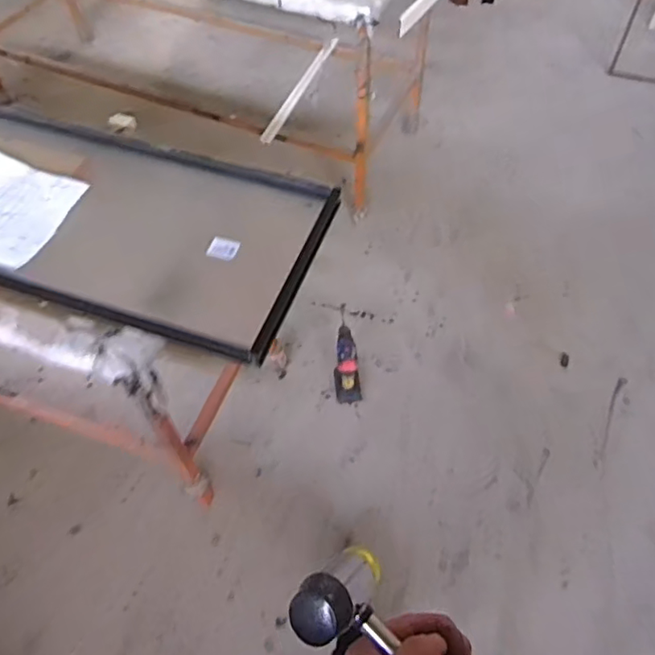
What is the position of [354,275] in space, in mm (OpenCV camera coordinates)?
(100, -193, 2132)

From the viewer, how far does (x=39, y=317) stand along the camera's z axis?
0.998m

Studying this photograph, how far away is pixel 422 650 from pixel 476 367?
4.877 feet

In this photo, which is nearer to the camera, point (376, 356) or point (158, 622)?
point (158, 622)

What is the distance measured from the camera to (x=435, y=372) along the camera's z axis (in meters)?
1.862

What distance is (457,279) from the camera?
2127 millimetres

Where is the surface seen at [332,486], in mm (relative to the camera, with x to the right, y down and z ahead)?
(15, 456, 1644)

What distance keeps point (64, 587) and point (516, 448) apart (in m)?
1.314

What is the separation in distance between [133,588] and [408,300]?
1.238 m

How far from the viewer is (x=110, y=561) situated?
5.124 ft

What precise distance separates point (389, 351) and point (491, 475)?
1.678 feet

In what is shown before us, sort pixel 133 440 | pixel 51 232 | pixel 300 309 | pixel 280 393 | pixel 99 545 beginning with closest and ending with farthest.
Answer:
pixel 51 232, pixel 133 440, pixel 99 545, pixel 280 393, pixel 300 309

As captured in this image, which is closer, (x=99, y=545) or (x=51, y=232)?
(x=51, y=232)

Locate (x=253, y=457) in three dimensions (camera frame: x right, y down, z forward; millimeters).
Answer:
(-218, 385, 1699)

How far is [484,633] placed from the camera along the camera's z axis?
1436mm

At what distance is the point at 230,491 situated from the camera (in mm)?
1639

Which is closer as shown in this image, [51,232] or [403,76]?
[51,232]

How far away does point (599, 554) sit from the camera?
1.524 metres

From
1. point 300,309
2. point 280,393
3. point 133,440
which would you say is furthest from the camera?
point 300,309

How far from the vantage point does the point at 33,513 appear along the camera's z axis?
165.2 centimetres

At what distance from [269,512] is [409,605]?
44.6 centimetres

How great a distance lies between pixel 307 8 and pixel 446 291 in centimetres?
105.4

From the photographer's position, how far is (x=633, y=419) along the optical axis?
1.735 m
